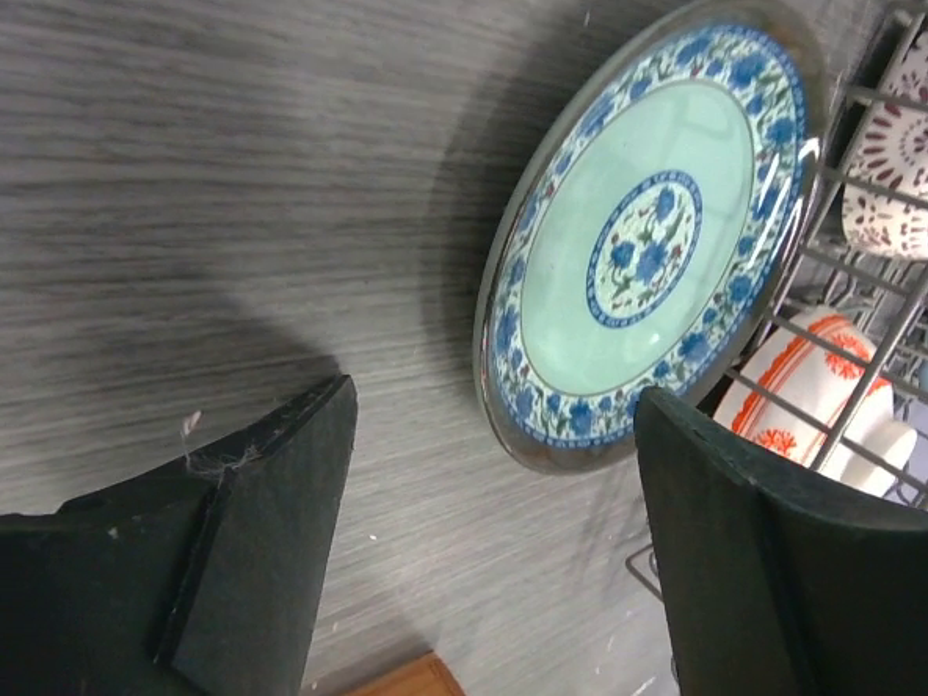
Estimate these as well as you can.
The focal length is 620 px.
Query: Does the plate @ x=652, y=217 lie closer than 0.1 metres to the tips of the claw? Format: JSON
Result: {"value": true}
